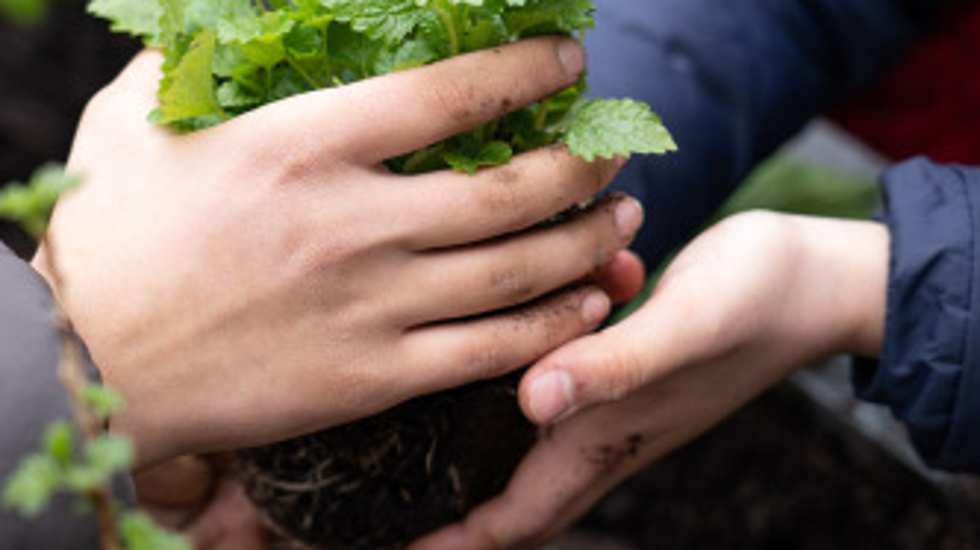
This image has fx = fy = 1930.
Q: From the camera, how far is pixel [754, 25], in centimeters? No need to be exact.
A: Close to 65 cm.
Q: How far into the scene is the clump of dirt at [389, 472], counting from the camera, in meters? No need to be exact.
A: It's 0.55 m away.
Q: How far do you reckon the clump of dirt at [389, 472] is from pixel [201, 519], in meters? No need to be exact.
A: approx 0.08 m
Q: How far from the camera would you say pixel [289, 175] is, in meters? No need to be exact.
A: 0.49 m, roughly.
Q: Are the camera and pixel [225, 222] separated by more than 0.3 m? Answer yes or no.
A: Yes.
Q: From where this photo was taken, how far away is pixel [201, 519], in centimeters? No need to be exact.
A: The camera is 60 cm from pixel [201, 519].
